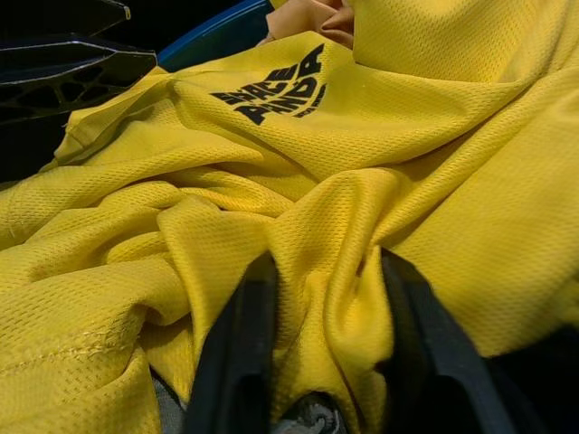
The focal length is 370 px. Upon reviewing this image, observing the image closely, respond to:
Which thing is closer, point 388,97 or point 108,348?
point 108,348

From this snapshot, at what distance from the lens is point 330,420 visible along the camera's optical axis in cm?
8.2

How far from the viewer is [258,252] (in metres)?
0.110

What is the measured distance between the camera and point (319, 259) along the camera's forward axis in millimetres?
106

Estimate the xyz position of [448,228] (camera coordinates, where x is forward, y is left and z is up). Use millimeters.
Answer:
(102, -44, -4)

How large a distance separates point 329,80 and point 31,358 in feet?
0.484

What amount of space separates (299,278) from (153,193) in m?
0.060

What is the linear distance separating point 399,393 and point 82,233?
98 millimetres

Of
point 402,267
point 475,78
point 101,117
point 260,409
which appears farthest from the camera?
point 101,117

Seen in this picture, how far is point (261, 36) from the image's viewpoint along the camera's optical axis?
271mm

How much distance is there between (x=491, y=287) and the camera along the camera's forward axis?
3.35 inches

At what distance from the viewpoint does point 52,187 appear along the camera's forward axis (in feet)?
0.422

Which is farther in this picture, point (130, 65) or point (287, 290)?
point (130, 65)

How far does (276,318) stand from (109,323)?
1.42 inches

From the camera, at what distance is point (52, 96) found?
128 mm

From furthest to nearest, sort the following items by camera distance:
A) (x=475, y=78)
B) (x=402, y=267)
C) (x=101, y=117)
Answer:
(x=101, y=117), (x=475, y=78), (x=402, y=267)

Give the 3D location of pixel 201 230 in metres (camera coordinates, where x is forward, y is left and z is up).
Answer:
(0.105, 0.025, -0.005)

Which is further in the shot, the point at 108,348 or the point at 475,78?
the point at 475,78

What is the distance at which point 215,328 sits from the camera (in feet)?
0.247

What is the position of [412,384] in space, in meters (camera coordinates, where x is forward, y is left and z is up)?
(0.073, -0.024, -0.034)

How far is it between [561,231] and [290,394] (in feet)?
0.232

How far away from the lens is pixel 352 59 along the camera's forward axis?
6.08 inches

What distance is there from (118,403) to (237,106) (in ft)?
0.365
